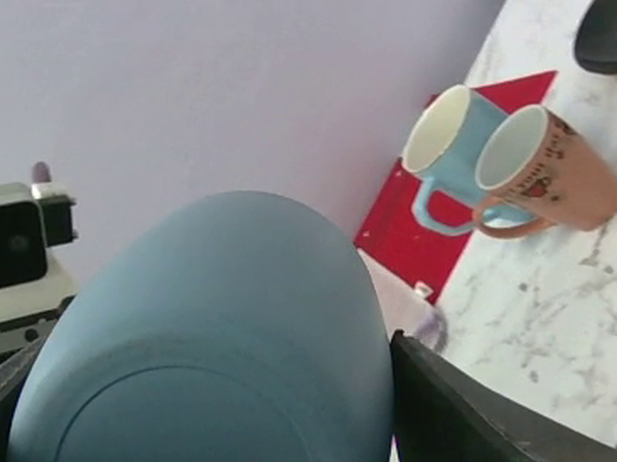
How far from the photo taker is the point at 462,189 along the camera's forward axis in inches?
21.57

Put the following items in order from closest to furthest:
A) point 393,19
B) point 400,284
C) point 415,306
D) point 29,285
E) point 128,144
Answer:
1. point 29,285
2. point 415,306
3. point 400,284
4. point 128,144
5. point 393,19

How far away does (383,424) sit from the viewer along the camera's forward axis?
0.101 m

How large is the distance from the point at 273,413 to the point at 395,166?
2.640ft

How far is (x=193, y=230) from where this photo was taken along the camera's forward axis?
4.80 inches

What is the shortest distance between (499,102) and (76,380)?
0.704 meters

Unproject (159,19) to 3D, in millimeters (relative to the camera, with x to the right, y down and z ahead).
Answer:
(-178, -251, 777)

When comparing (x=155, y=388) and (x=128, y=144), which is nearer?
(x=155, y=388)

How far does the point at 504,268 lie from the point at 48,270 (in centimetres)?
40.2

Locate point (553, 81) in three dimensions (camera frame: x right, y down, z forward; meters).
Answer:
(0.232, -0.142, 0.660)

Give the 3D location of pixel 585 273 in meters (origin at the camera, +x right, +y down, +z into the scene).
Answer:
(0.197, 0.031, 0.492)

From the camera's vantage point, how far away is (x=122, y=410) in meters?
0.088

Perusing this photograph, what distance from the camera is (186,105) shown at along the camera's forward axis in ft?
2.608

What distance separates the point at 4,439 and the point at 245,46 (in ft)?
2.498

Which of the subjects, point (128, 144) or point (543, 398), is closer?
point (543, 398)

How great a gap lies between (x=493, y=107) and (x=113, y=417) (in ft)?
1.634

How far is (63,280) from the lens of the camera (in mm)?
295

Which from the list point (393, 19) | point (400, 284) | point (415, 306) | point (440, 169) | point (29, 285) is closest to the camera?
point (29, 285)

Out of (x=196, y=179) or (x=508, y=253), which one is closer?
(x=508, y=253)

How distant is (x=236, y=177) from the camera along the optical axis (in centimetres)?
82.1

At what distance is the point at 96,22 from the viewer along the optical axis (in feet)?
2.477

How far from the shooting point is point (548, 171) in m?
0.465

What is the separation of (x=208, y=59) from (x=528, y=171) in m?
0.462
